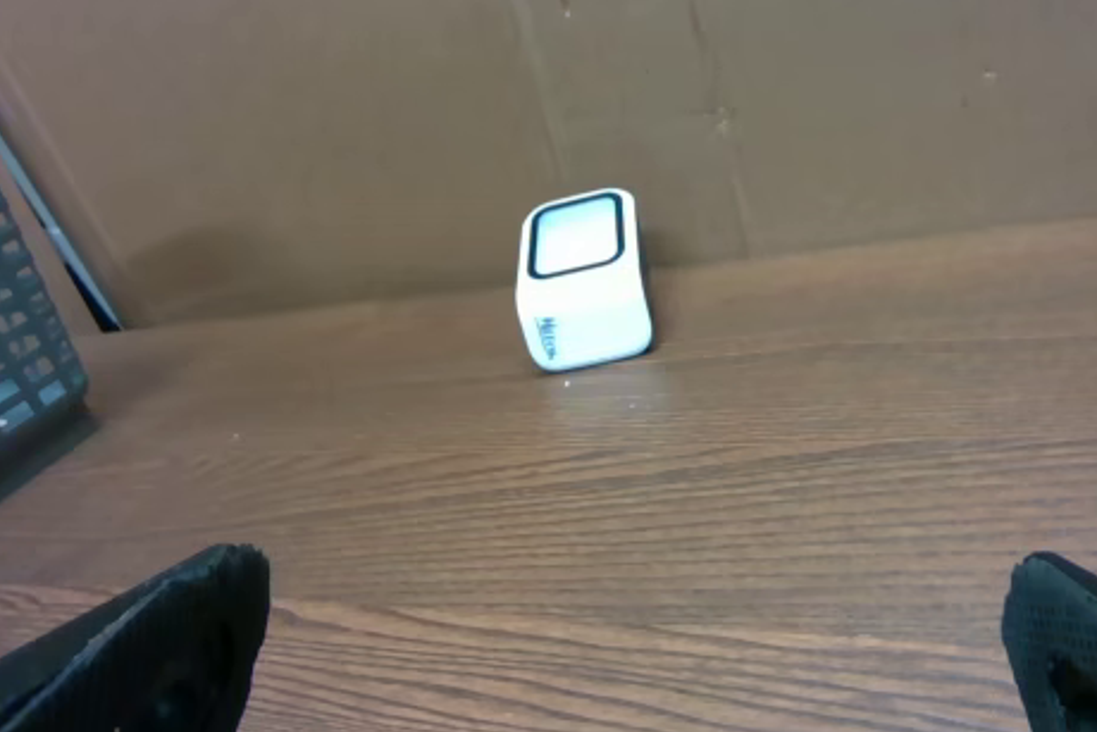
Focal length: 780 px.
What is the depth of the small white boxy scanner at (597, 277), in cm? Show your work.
Real span ≈ 8.7 cm
Endpoints: (519, 289), (642, 271)
Span in pixels = √((642 − 519)² + (289 − 271)²) = 124 px
Depth = focal length × real span / span in pixels = 780 × 8.7 / 124 = 54.7 cm
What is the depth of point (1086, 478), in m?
0.34
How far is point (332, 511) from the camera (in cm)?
46.8
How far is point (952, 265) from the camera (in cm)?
54.6
